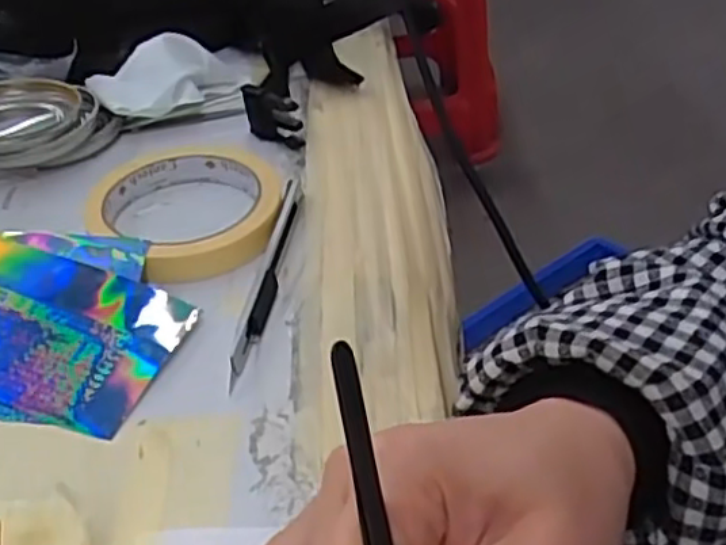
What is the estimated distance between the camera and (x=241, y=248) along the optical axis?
390mm

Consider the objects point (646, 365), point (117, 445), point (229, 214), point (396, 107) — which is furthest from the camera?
point (396, 107)

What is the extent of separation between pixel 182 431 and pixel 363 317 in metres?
0.09

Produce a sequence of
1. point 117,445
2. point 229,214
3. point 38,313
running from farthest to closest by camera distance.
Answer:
point 229,214
point 38,313
point 117,445

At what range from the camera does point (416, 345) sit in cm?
34.9

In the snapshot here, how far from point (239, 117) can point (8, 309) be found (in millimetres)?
206

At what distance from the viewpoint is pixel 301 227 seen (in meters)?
0.41

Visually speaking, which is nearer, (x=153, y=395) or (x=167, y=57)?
(x=153, y=395)

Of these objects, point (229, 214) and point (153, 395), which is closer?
point (153, 395)

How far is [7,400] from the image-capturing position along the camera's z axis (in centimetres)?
32.7

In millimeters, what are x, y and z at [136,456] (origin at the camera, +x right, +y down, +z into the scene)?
(-84, 68, 305)

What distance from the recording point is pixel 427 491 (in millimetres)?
208

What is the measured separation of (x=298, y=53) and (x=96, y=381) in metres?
0.28

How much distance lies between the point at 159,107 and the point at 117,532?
28.6 cm

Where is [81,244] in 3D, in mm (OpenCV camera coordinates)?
(-133, -13, 387)

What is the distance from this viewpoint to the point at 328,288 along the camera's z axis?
14.77 inches

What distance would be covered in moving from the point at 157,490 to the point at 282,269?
13.0cm

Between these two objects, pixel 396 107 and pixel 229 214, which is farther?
pixel 396 107

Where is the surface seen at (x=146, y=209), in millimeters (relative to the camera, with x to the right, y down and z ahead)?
(-114, -33, 438)

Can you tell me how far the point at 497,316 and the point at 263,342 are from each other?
1.04 meters

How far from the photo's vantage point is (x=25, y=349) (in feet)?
1.12

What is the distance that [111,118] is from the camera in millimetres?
490

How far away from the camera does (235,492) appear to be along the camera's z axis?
0.29 metres
